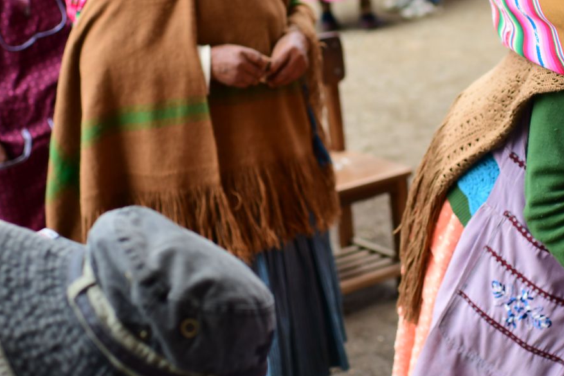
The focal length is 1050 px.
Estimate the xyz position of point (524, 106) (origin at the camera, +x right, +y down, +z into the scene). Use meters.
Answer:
(0.43, -0.15, 1.85)

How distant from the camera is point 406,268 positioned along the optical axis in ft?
7.29

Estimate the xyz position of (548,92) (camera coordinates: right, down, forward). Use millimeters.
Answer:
(459, -165, 1773)

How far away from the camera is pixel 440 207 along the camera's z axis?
6.94 ft

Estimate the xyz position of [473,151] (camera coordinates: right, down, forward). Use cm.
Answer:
(36, -7, 196)

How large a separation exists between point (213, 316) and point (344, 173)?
9.53 feet

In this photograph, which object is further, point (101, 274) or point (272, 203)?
point (272, 203)

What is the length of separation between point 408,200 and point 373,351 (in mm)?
1439

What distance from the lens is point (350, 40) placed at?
7.41m

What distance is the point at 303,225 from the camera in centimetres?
292

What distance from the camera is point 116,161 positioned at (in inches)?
105

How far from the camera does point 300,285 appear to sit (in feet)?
9.86

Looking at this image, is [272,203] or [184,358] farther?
[272,203]

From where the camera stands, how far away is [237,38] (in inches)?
107

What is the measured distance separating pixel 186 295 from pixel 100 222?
0.45 feet

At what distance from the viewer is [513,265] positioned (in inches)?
76.9

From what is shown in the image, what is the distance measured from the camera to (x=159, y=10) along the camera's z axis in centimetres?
257

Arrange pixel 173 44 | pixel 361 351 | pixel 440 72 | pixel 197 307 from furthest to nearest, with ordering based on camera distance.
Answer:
1. pixel 440 72
2. pixel 361 351
3. pixel 173 44
4. pixel 197 307

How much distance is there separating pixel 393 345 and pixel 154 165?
137 centimetres

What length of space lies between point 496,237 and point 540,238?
0.16m

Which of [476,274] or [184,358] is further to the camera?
[476,274]

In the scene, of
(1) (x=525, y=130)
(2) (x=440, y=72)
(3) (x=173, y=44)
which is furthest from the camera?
(2) (x=440, y=72)

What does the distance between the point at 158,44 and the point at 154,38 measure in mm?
16
